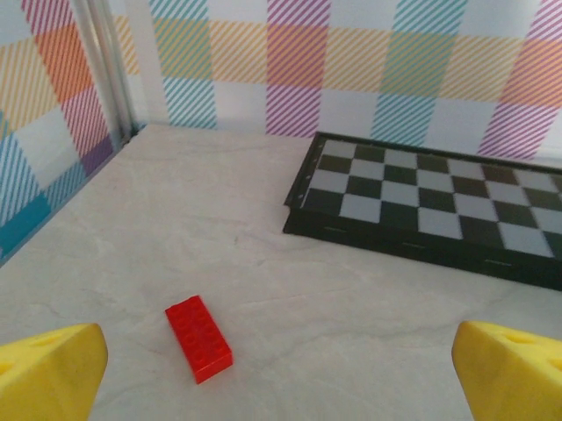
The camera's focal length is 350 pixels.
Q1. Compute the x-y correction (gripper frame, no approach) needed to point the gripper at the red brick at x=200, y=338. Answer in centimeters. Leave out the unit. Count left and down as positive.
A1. [5.9, 13.4]

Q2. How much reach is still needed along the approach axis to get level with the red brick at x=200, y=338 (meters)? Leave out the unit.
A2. 0.129

